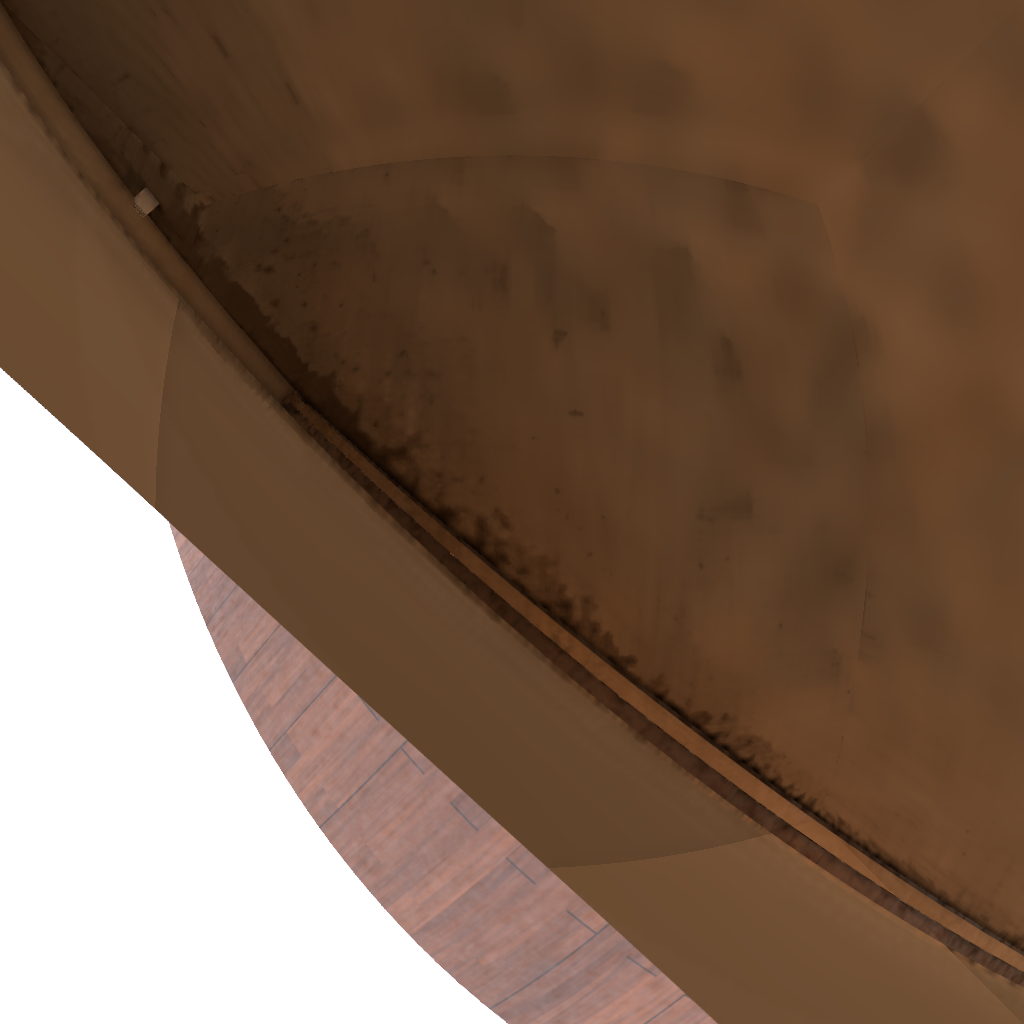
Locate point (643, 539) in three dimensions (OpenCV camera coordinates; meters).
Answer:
(0.101, 0.021, 0.337)

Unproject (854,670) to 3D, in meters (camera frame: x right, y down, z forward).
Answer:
(0.222, 0.103, 0.223)

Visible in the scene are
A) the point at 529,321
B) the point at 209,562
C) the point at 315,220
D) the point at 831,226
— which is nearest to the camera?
the point at 831,226

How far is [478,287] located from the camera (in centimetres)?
21.7

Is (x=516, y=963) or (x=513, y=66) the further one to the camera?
(x=516, y=963)

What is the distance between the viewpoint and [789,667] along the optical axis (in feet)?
1.000

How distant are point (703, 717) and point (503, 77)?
3.571 feet

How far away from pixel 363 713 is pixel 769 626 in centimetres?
153.9

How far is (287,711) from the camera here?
5.081ft

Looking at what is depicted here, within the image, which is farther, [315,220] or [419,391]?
[419,391]

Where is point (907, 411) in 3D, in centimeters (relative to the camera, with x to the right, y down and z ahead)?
(11.4, -2.9, 9.3)

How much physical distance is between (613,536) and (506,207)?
0.943 feet

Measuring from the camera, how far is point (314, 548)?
0.036 metres

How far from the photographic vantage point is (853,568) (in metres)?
0.163

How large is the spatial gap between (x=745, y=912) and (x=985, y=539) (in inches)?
6.09

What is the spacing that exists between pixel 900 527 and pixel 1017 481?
5.6 centimetres

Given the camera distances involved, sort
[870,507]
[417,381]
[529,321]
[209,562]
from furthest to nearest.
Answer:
[209,562]
[417,381]
[529,321]
[870,507]

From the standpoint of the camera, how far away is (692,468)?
0.693 feet

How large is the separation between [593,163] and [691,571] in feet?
0.906

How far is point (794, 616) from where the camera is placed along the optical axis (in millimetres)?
240

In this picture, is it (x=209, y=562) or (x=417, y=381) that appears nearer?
(x=417, y=381)

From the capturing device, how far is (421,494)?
1454mm

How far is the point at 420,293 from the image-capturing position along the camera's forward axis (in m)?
0.269
